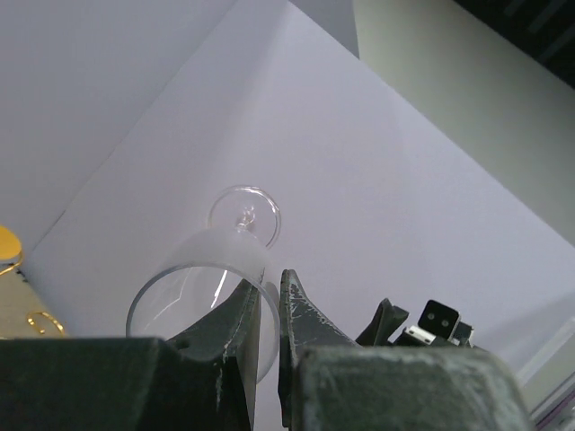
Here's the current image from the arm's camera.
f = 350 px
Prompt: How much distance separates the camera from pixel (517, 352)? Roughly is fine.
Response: About 74cm

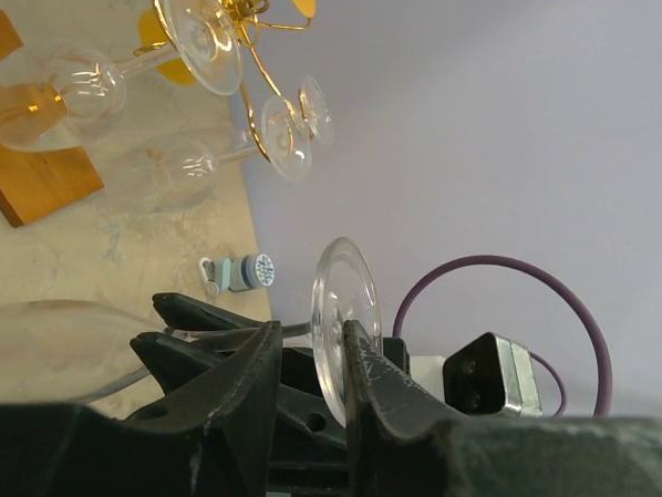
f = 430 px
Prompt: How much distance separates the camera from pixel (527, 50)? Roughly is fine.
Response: About 73cm

